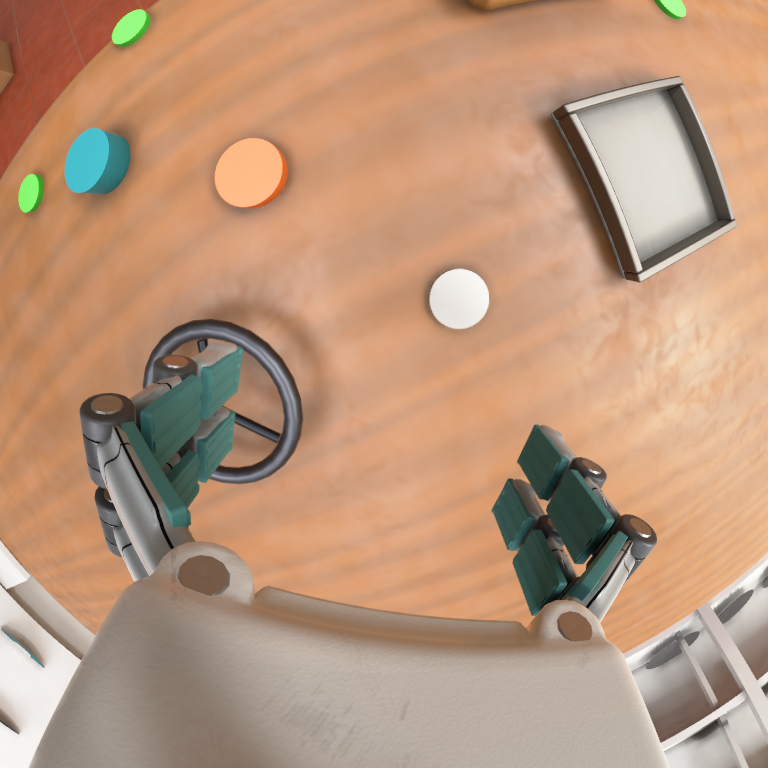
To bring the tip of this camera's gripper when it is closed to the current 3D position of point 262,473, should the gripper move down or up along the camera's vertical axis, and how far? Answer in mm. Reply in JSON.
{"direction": "down", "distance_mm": 46}

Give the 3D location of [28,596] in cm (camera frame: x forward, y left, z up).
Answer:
(113.3, 204.2, -122.1)

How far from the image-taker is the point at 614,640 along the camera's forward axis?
46.3 centimetres

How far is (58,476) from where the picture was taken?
1.104 feet

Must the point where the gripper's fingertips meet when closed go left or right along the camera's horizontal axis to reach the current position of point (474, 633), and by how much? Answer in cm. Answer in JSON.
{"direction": "right", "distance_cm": 1.7}

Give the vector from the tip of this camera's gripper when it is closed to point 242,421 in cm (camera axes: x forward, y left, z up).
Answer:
(10.5, 10.1, -0.5)

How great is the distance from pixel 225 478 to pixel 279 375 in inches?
4.07

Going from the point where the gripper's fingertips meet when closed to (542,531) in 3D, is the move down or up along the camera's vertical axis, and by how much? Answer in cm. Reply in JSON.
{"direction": "down", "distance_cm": 3.4}

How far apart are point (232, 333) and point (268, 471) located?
0.350ft

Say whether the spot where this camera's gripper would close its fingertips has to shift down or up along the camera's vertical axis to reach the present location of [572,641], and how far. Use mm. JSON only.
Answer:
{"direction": "down", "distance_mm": 21}

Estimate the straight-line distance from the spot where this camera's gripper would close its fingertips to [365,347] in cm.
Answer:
13.9

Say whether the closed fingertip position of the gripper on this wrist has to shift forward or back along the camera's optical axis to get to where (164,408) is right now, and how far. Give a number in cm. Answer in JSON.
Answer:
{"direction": "back", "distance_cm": 6.5}

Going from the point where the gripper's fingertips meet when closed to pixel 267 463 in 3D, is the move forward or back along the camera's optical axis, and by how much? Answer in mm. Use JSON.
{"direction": "forward", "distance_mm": 115}

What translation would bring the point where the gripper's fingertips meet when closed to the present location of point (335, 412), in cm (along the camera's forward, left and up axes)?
(14.9, 3.8, -0.1)

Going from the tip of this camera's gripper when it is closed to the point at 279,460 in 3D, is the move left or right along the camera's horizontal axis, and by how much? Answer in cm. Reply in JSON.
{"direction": "left", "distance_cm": 7.5}

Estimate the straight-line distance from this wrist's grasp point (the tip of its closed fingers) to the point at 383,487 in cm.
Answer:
18.9

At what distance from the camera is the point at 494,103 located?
20.7 centimetres

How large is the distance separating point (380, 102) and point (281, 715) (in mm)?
300

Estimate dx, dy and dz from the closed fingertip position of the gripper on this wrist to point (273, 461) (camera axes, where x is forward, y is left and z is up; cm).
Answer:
(11.2, 8.0, -3.5)

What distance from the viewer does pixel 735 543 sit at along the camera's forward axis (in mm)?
389
